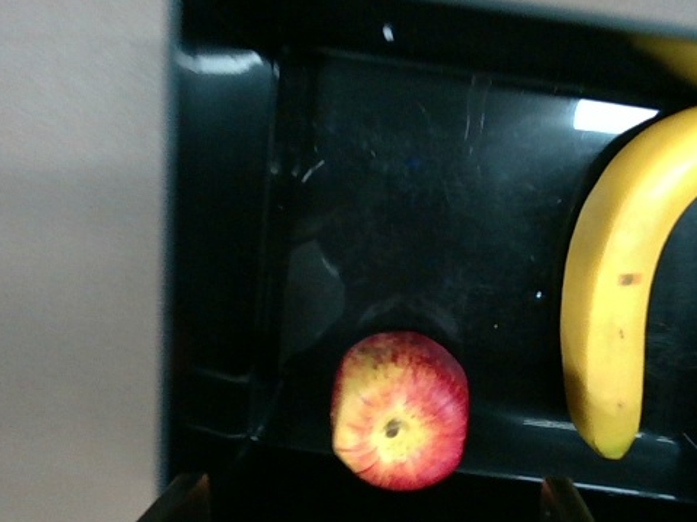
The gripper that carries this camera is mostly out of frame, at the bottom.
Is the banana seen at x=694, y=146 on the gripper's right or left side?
Right

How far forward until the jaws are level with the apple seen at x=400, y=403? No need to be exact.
About 3 inches

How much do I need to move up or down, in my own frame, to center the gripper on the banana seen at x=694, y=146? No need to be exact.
Up: 5 inches

